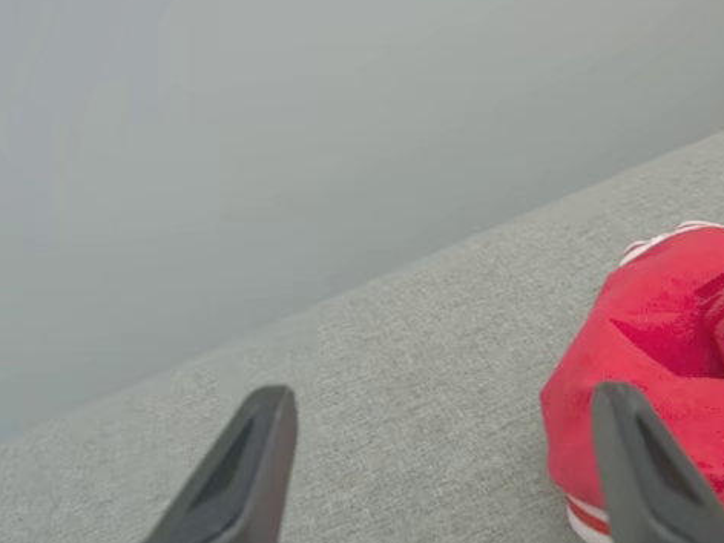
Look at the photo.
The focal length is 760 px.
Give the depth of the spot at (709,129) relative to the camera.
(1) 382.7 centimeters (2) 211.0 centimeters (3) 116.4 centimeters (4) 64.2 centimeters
(4)
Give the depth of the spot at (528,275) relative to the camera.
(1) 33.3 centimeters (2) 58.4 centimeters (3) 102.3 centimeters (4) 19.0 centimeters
(1)
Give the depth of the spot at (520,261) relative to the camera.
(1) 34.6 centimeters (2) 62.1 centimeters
(1)
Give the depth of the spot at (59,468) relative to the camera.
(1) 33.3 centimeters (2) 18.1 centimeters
(1)
